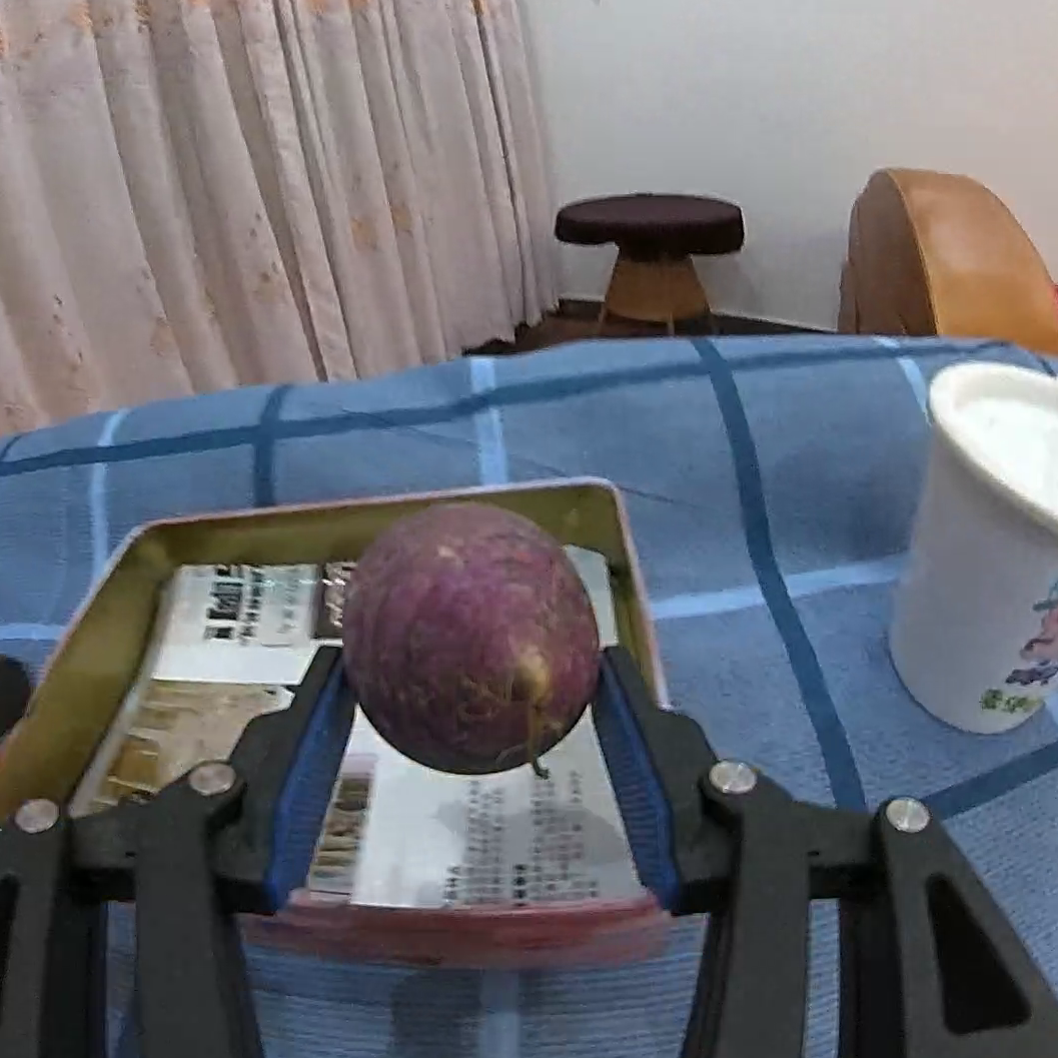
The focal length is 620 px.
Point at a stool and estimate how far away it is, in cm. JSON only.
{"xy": [656, 230], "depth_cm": 162.6}
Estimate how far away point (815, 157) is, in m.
1.672
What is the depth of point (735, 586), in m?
0.219
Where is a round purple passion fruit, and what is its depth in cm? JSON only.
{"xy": [466, 619], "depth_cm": 9.1}
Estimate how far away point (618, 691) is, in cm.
10.1
